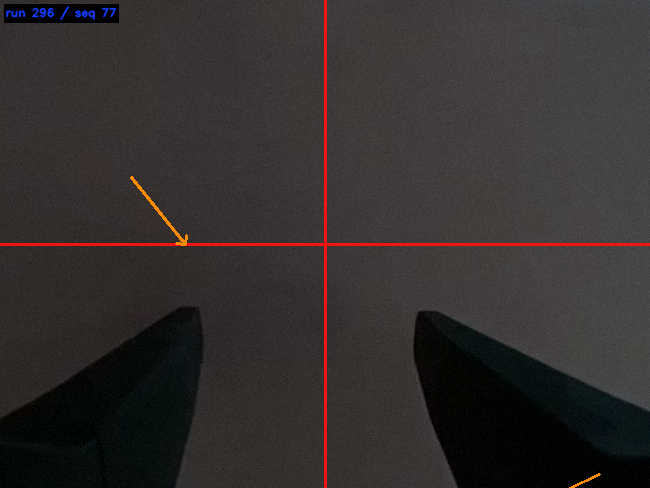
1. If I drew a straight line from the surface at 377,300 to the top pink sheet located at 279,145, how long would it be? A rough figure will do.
Around 4 centimeters.
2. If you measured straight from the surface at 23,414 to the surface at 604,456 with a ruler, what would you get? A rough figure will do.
About 7 centimeters apart.
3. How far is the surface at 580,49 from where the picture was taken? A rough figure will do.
About 15 centimeters from the camera.
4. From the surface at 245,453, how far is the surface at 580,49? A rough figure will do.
Straight line: 13 centimeters.
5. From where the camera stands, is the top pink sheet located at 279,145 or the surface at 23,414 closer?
The surface at 23,414, I think.
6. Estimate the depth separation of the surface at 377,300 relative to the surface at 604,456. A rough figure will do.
by 6 centimeters
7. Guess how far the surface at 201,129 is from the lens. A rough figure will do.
11 centimeters or so.
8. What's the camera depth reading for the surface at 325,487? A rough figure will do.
Close to 11 centimeters.
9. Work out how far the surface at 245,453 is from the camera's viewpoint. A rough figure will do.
The surface at 245,453 sits about 11 centimeters away.
